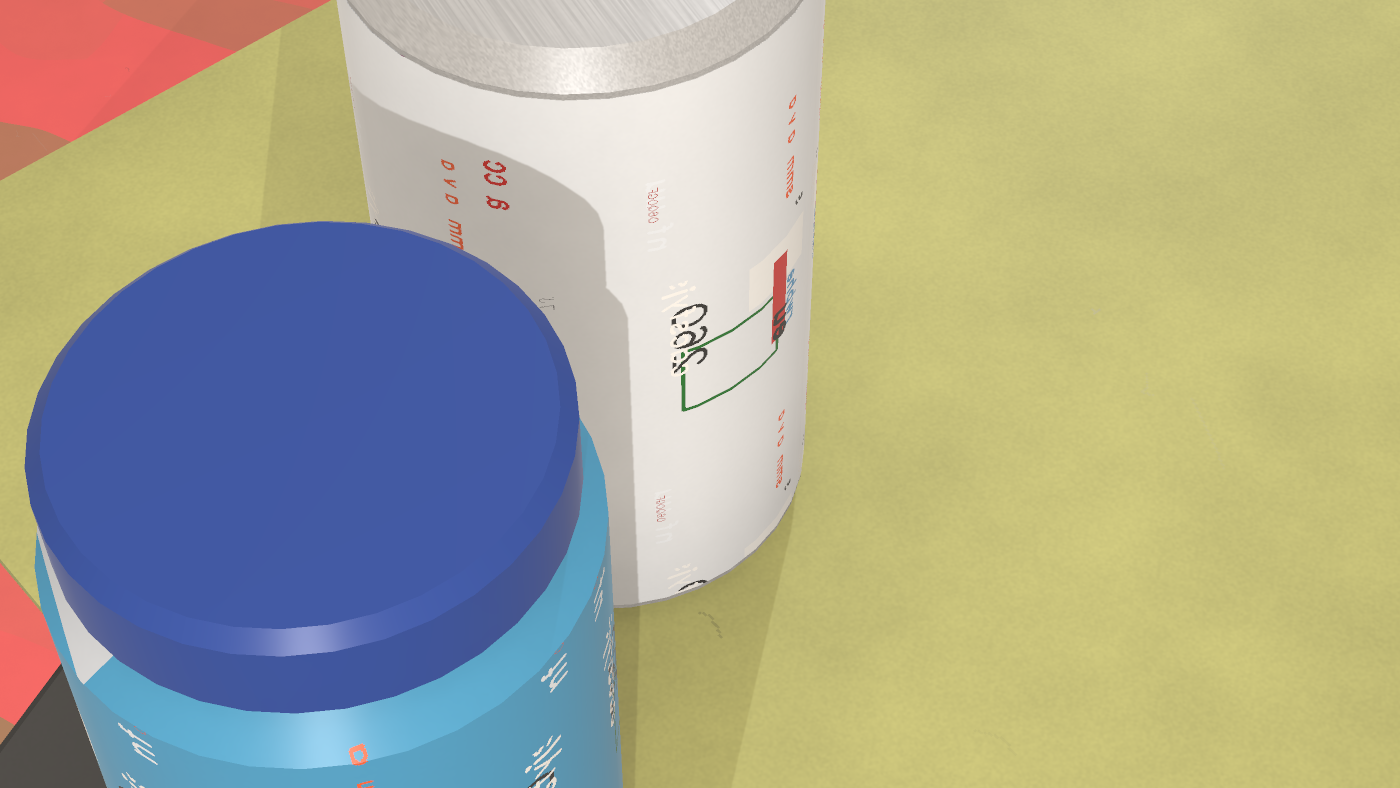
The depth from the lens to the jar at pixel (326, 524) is 0.27 m.
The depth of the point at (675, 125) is 0.32 m.
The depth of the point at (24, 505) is 0.42 m.
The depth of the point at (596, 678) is 0.30 m.
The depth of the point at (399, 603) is 0.26 m.
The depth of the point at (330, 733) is 0.27 m.
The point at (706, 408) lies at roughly 0.37 m from the camera.
